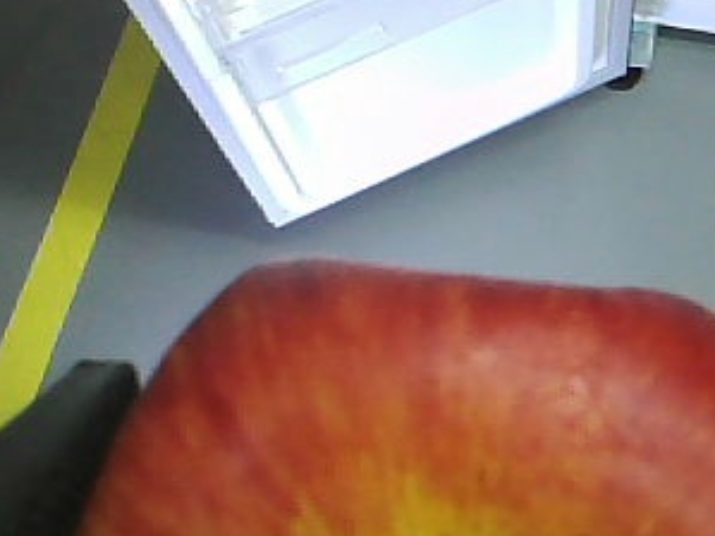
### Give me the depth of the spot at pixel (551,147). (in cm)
roughly 117.3 centimetres

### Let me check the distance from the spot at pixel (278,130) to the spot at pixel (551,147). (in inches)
roughly 13.3 inches

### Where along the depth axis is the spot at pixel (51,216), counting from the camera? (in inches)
roughly 49.1 inches

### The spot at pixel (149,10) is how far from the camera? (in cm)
roughly 74.7 centimetres

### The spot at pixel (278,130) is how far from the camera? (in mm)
roughly 955 millimetres

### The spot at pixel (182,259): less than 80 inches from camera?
yep

